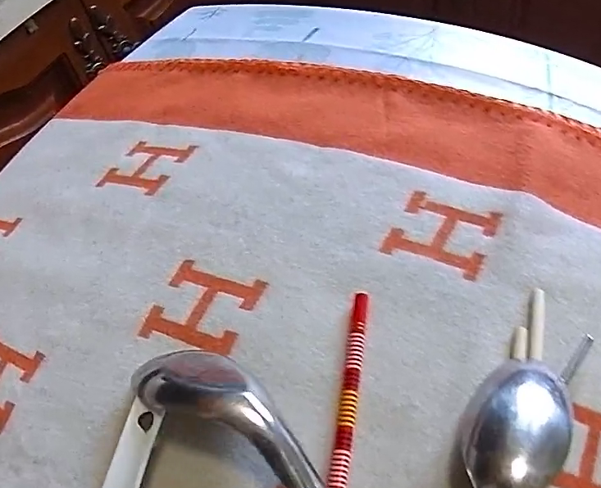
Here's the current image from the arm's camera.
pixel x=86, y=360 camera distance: 206 millimetres
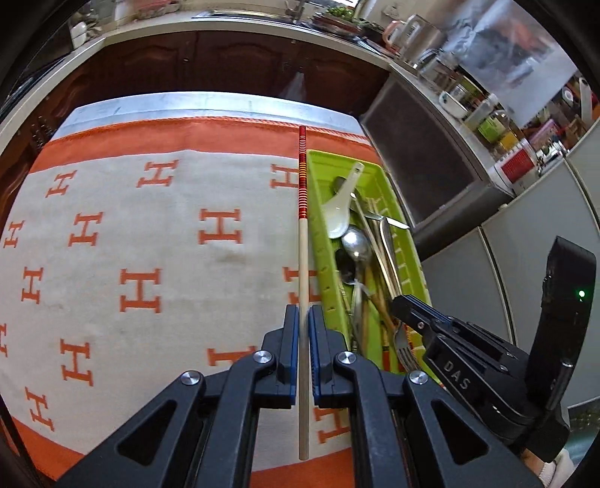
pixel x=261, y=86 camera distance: 691 millimetres
